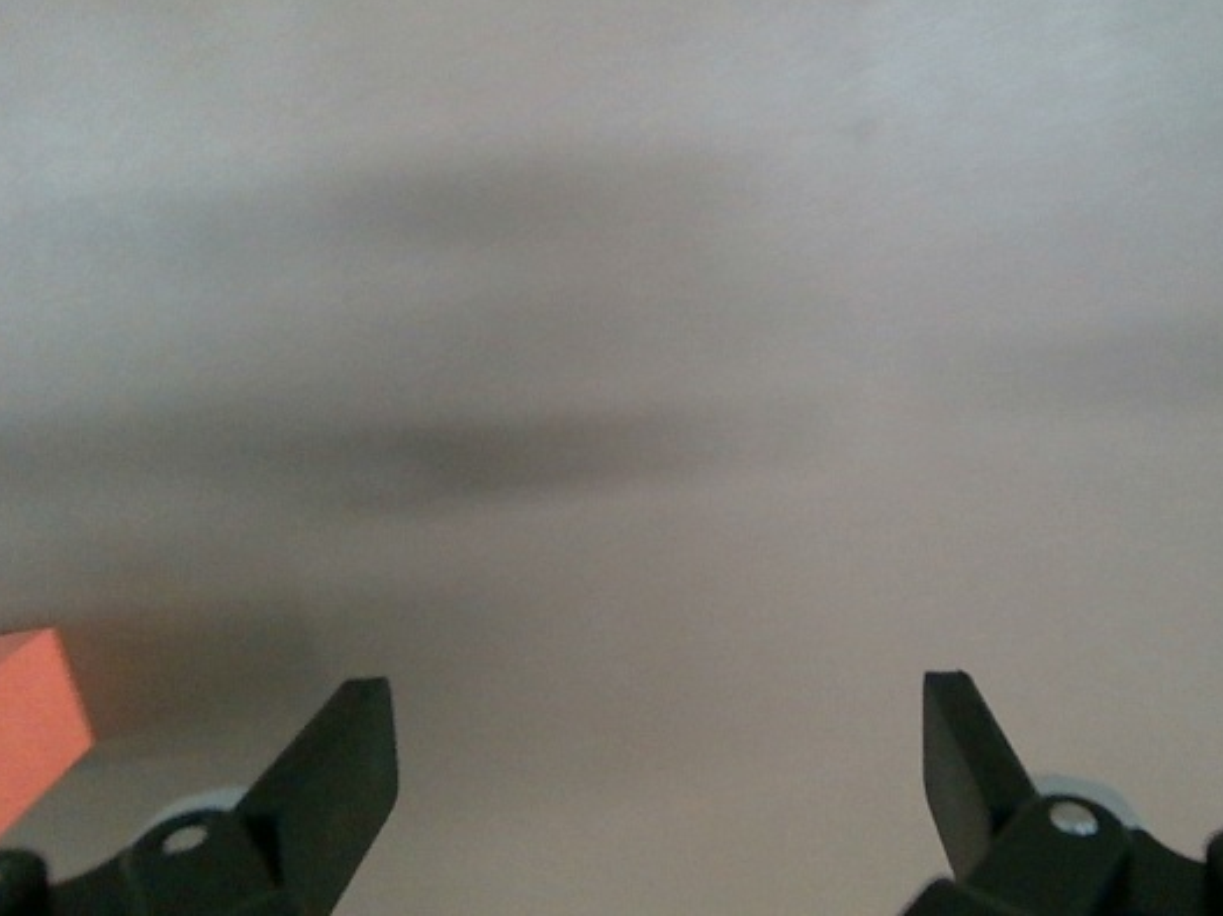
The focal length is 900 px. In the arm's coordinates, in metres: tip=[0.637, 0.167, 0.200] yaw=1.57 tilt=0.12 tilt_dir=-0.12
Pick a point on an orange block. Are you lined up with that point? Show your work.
Orange block: at (29, 724)
Where the gripper would land: (694, 386)
Offset right in the image ≈ -0.281 m
Offset up in the image ≈ -0.135 m
Image right, in the arm's axes = (cos(yaw), sin(yaw)) = (cos(1.57), sin(1.57)) = (0.001, 1.000)
Image up, in the arm's axes = (-sin(yaw), cos(yaw)) = (-1.000, 0.001)
Move = offset right · image right + offset up · image up = -0.281 · (0.001, 1.000) + (-0.135) · (-1.000, 0.001) = (0.135, -0.281) m
New position = tip + move = (0.637, 0.167) + (0.135, -0.281) = (0.772, -0.114) m
Distance to move = √(0.135² + (-0.281)²) = 0.312 m
Lined up (within 0.02 m)? 0.312 ≥ 0.02, so no
